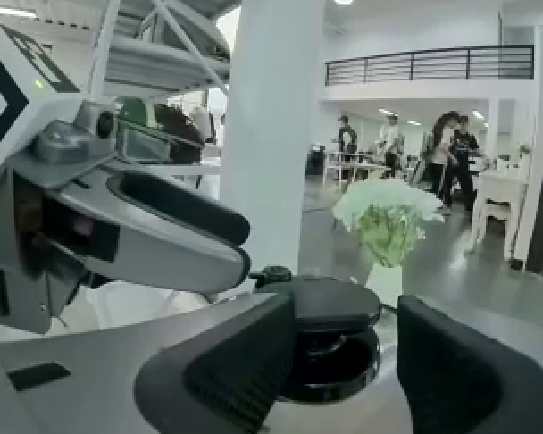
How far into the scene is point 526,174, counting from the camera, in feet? 5.4 feet
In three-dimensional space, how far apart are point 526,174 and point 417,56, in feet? 18.1 feet
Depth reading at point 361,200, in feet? 1.3 feet
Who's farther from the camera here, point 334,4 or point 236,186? point 334,4
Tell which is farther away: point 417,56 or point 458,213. point 417,56
